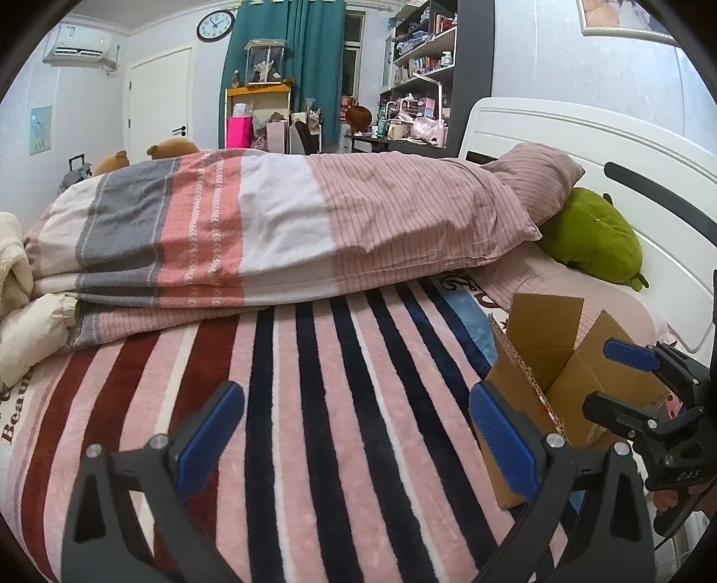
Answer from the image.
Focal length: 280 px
Input: the depth at the point at (376, 147)?
Output: approximately 146.1 cm
Input: Camera distance of the striped blanket seen at (314, 381)?
Output: approximately 36.5 cm
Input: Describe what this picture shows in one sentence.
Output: A bedroom is seen from a bed with striped bedding, where black gripper jaws with blue pads are near an open cardboard box, with a plush green cushion, shelves and a wall clock beyond.
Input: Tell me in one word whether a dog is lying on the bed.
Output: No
Input: nearer the camera? the point at (419, 454) or the point at (495, 114)
Output: the point at (419, 454)
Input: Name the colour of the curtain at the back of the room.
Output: Teal green
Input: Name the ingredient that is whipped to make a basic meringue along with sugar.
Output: Egg whites
